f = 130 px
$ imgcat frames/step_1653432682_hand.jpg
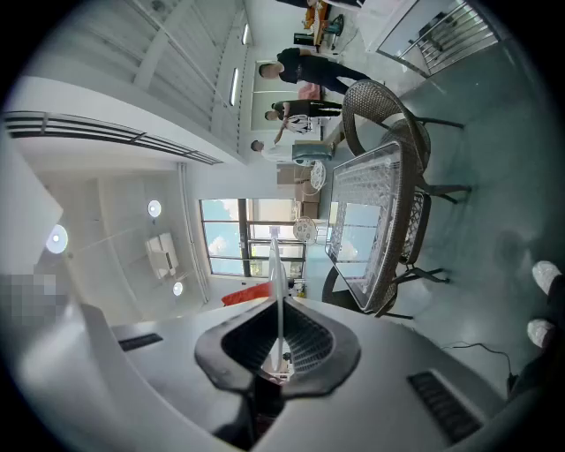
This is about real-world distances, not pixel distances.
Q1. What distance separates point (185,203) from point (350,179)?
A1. 17.0 feet.

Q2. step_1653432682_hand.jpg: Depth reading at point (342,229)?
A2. 2.3 feet.

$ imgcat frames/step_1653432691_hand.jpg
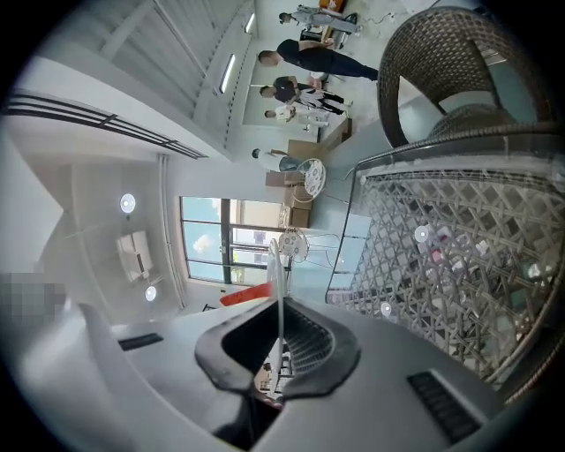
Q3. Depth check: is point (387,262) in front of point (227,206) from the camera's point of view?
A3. Yes.

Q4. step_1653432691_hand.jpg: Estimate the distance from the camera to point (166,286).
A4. 13.0 feet.

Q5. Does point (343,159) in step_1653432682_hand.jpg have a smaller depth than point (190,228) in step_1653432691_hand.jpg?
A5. Yes.

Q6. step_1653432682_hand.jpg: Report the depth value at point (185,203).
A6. 13.4 feet.

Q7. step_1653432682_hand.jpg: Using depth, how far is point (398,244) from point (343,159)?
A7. 6.9 feet.

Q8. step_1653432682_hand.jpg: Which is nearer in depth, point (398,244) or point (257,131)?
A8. Point (398,244).

